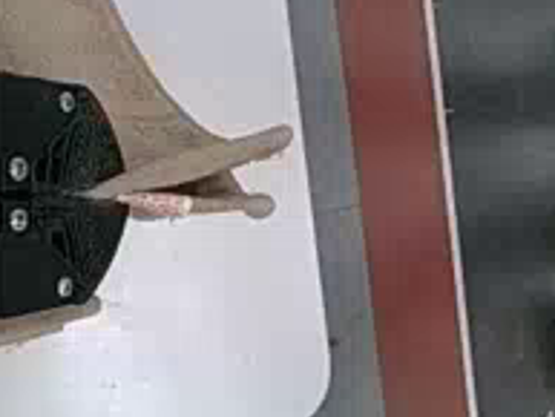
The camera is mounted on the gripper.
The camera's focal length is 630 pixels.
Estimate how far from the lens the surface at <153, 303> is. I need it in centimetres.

~39.4 cm.

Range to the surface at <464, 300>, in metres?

~3.126 m.

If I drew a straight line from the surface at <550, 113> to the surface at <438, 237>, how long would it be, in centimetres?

~271.6 cm.

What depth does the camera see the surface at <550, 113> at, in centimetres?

~495.4 cm.

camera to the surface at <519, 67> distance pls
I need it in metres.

~4.265 m.

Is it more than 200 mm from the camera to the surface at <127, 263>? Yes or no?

Yes.

